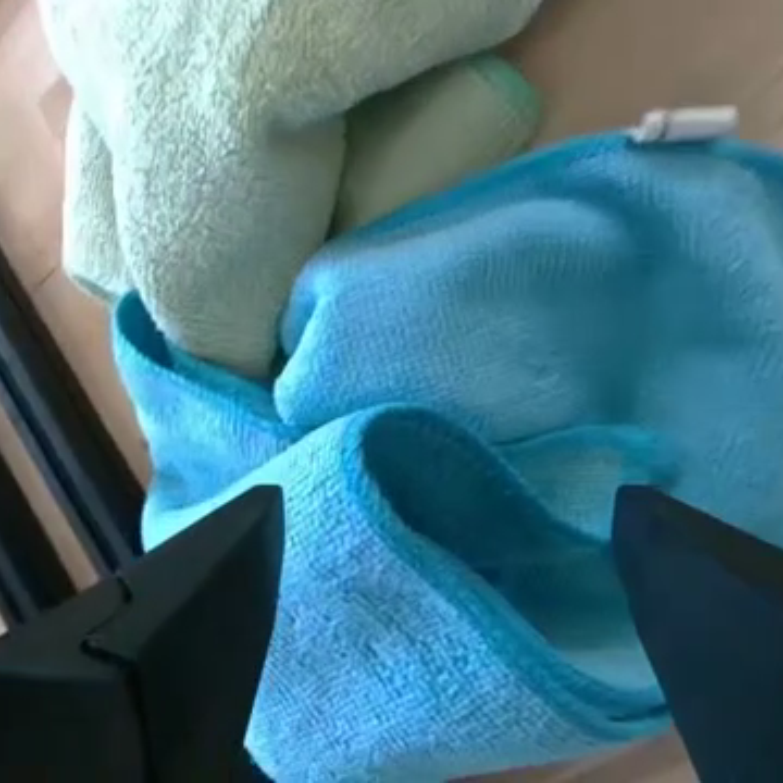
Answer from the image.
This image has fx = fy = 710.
Left or right of the gripper: the light blue towel @ (568, 414)? The light blue towel @ (568, 414) is positioned to the gripper's right.
The pale green towel @ (240, 151) within 200 millimeters of the fingers' ends? Yes.
Approach-axis distance from fingertips to the light blue towel @ (568, 414), please. The fingertips would draw level with the light blue towel @ (568, 414) after a forward move of 63 millimeters.
